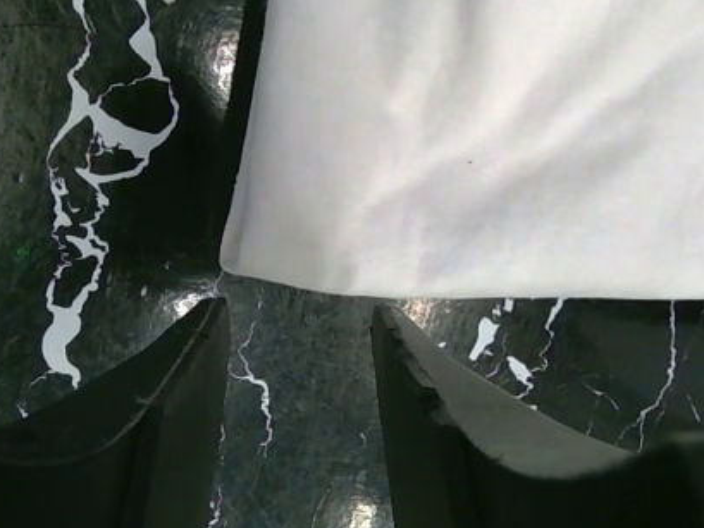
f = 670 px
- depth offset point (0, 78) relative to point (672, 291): -0.065m
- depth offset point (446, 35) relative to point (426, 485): 0.057m
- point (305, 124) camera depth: 0.154m
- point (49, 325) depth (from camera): 0.166m
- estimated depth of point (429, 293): 0.179m
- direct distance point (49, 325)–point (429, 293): 0.098m
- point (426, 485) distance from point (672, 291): 0.141m
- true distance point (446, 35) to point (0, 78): 0.102m
